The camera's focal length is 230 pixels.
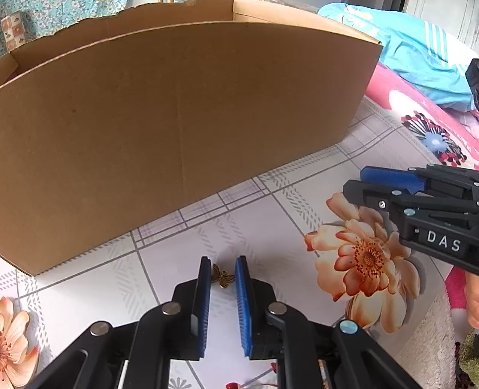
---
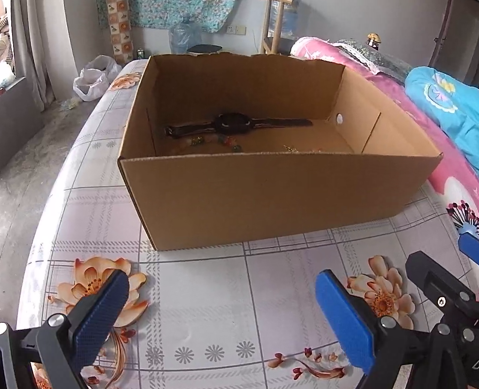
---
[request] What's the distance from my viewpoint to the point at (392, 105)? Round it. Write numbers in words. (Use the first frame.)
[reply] twenty-eight centimetres
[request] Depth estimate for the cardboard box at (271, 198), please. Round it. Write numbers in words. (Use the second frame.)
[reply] sixteen centimetres
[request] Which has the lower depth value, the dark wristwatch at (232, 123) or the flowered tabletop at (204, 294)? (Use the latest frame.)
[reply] the flowered tabletop
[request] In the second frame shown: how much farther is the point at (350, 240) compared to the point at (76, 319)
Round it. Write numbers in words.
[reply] seventeen centimetres
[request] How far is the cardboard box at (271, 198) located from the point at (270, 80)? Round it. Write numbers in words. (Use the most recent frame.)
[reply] twenty-two centimetres
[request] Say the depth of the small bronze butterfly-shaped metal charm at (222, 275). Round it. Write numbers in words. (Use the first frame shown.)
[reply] twelve centimetres
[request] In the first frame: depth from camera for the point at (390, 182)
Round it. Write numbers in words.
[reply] sixteen centimetres
